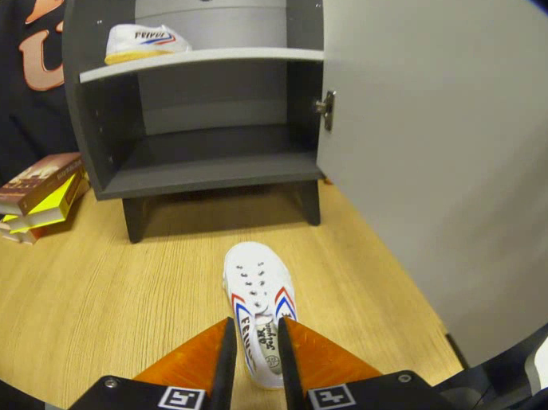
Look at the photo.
1. Note to self: check how much farther the spot at pixel (x=311, y=71) is from the camera than the light wood-grain bench @ (x=84, y=300). [mm] Use a full sentence.
The camera's distance to the spot at pixel (x=311, y=71) is greater than its distance to the light wood-grain bench @ (x=84, y=300) by 88 mm.
2. Note to self: check how much farther the dark grey shoe cabinet @ (x=211, y=77) is from the camera than the spot at pixel (x=413, y=246). [mm] Use a full sentence.
The camera's distance to the dark grey shoe cabinet @ (x=211, y=77) is greater than its distance to the spot at pixel (x=413, y=246) by 303 mm.
3. Note to self: check how much farther the spot at pixel (x=261, y=259) is from the camera than the spot at pixel (x=354, y=46). [mm] Use a full sentence.
The camera's distance to the spot at pixel (x=261, y=259) is greater than its distance to the spot at pixel (x=354, y=46) by 91 mm.
4. Note to self: check how much farther the spot at pixel (x=197, y=85) is from the camera than the spot at pixel (x=423, y=184). [mm] Use a full sentence.
The camera's distance to the spot at pixel (x=197, y=85) is greater than its distance to the spot at pixel (x=423, y=184) by 322 mm.
5. I want to know how far the spot at pixel (x=44, y=293) is from the camera. [mm] Use a full sentence.
Relative to the camera, the spot at pixel (x=44, y=293) sits at a depth of 267 mm.
6. For the log: distance between the dark grey shoe cabinet @ (x=211, y=77) and the spot at pixel (x=261, y=259)? [mm] Use a full sentence.
distance from the dark grey shoe cabinet @ (x=211, y=77) to the spot at pixel (x=261, y=259) is roughly 453 mm
